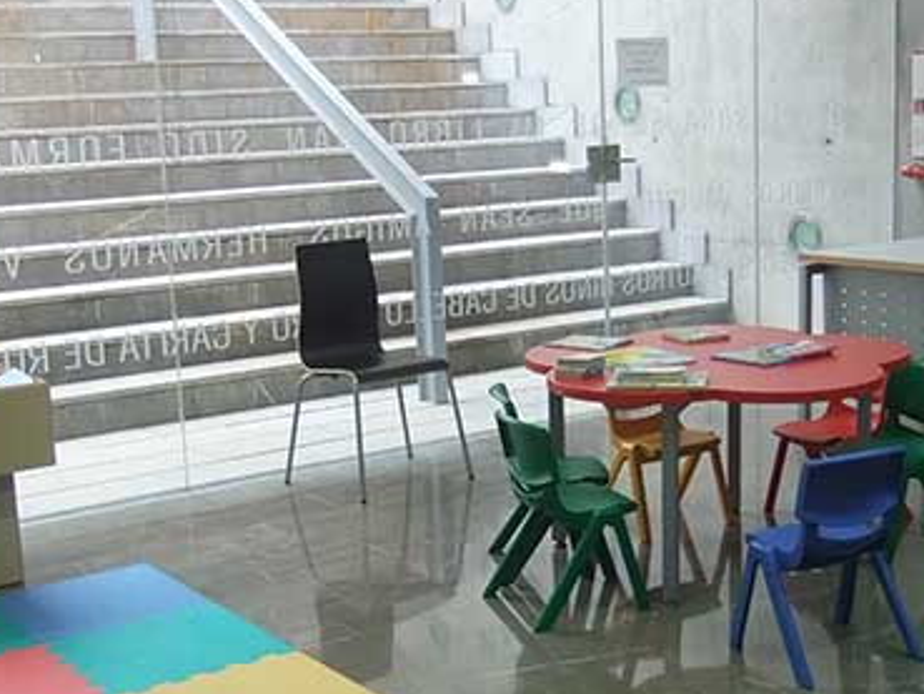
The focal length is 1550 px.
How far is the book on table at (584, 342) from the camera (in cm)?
590.2
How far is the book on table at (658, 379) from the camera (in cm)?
519.1
